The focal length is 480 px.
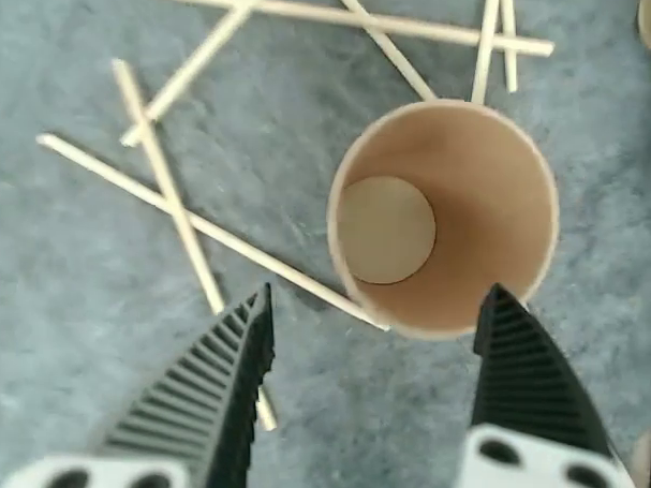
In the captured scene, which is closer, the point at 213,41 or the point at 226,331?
the point at 226,331

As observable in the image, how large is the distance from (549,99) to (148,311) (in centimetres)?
22.4

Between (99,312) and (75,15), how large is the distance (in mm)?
152

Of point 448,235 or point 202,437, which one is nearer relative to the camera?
point 202,437

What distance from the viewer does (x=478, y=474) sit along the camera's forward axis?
7.2 cm

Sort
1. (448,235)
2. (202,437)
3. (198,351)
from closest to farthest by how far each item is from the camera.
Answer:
(202,437), (198,351), (448,235)

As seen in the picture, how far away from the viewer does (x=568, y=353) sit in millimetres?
239

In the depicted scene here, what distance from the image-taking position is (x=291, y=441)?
0.804 feet

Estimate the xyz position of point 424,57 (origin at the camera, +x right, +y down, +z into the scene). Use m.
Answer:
(0.048, -0.091, 0.237)

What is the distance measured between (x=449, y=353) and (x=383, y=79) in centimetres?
13.9

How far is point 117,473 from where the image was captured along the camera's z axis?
0.235 feet

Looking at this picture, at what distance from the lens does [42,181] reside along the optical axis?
0.25 metres

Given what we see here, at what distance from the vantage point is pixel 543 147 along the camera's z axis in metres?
0.24

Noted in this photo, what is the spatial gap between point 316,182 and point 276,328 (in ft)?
0.25

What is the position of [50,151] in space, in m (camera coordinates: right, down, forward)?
(-0.140, -0.047, 0.247)

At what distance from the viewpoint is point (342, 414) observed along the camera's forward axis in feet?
0.80

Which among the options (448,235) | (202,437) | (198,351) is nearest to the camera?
(202,437)

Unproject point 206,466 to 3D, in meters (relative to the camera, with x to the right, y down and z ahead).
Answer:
(-0.019, 0.035, 0.077)

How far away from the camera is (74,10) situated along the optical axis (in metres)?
0.25

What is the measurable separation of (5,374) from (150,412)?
8.32 inches

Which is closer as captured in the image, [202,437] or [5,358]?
[202,437]

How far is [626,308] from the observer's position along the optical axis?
236 mm

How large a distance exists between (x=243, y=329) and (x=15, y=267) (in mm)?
196
